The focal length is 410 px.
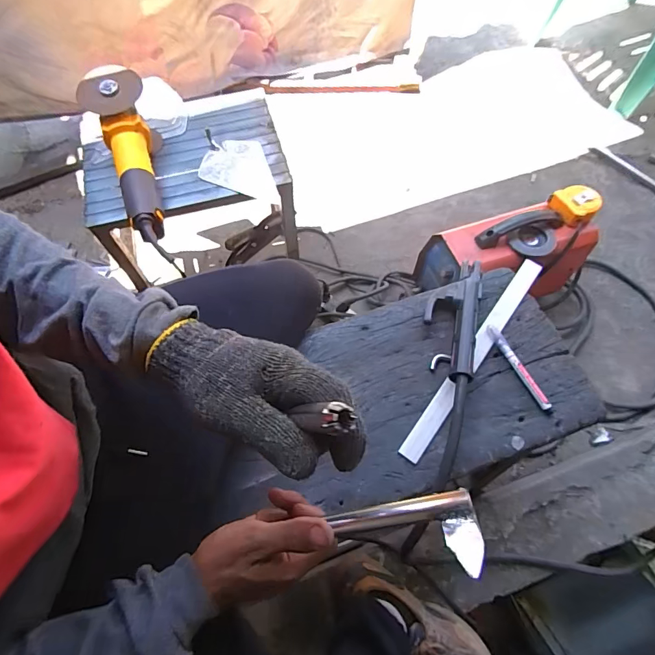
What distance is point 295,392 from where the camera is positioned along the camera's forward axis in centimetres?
27.8

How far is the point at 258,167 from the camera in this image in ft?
2.358

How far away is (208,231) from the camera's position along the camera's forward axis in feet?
3.741

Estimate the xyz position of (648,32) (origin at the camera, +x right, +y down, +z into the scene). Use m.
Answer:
(1.119, -1.029, 1.548)

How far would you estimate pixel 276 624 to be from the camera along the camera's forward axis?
658mm

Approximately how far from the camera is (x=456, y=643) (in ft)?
2.090

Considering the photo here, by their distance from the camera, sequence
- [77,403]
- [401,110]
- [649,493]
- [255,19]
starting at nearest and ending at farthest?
[77,403] < [649,493] < [255,19] < [401,110]

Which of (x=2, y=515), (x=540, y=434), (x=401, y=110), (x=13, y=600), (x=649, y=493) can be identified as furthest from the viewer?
(x=401, y=110)

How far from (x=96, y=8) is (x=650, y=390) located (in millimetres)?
1671

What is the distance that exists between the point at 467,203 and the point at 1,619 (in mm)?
1264

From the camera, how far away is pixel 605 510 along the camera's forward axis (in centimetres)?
77.3

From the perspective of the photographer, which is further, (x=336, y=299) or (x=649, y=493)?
(x=336, y=299)

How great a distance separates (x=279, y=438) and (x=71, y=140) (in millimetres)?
1455

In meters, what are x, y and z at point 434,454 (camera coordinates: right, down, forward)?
(0.132, 0.159, 0.514)

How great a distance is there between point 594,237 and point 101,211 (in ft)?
3.130

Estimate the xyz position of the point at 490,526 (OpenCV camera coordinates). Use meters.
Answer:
(0.295, 0.365, 0.756)

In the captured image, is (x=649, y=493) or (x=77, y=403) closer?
(x=77, y=403)

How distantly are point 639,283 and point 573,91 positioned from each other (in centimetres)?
73.0

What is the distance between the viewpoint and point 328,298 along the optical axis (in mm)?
1024

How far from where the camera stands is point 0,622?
0.263 meters

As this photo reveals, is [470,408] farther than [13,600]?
Yes

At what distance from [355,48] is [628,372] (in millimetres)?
1282

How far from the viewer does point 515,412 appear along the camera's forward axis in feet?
1.785
